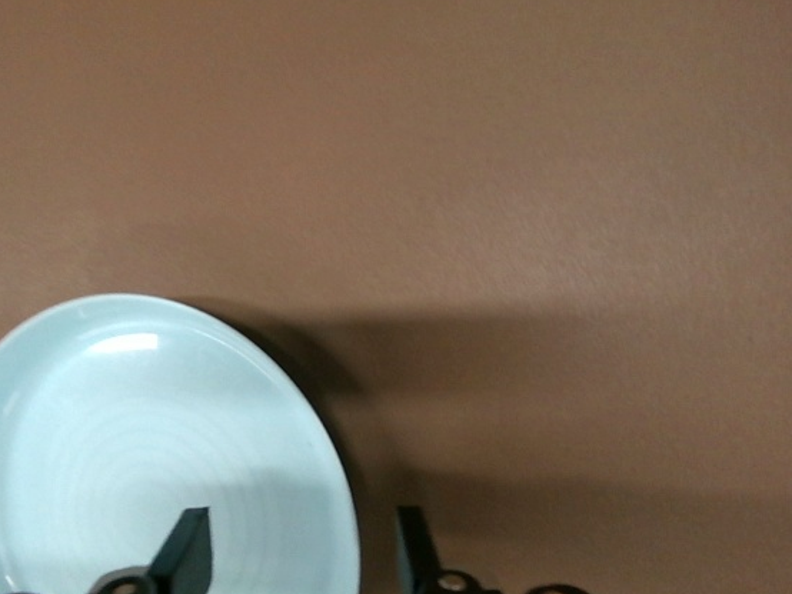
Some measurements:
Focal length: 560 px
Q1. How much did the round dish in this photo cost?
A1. Can't tell from the photo.

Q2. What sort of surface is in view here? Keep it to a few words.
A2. A plain brown surface

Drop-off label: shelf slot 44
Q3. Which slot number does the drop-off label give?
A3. Slot 44

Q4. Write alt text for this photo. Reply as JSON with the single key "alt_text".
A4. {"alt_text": "A pale blue plate on a plain brown surface, with black gripper fingers at the bottom edge."}

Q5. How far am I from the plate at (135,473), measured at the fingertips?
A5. Around 10.3 cm.

